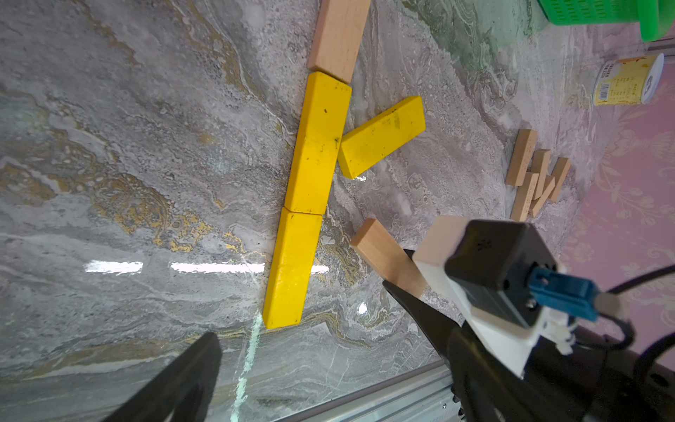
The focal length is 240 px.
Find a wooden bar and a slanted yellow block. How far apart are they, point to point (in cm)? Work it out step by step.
Wooden bar: pixel (339, 36), depth ≈ 15.6 cm
Slanted yellow block: pixel (383, 134), depth ≈ 19.8 cm
Gap across the image ≈ 6.2 cm
Depth gap = 19.8 − 15.6 = 4.2 cm
Total distance = √(gap across the image² + depth gap²) = √(6.2² + 4.2²) = 7.5 cm
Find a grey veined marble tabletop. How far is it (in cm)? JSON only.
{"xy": [109, 190], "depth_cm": 12.8}
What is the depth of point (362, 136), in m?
0.187
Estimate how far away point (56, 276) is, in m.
0.126
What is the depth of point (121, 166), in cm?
12.8
